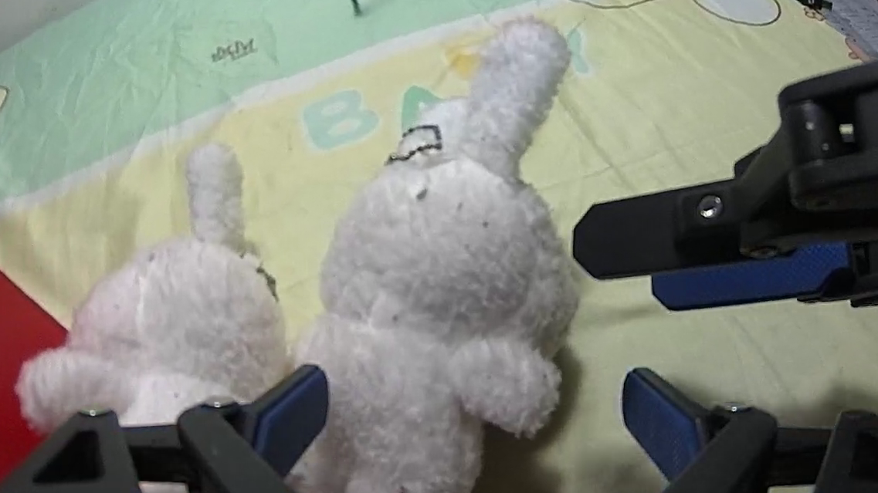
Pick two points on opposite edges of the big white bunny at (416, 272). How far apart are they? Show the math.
Actual size ≈ 7.8 cm
Edges: (325, 255), (576, 302)
Size in the image = sqrt((576 - 325)^2 + (302 - 255)^2) = 255 px
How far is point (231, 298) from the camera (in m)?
0.16
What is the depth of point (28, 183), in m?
0.28
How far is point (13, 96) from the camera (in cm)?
34.2
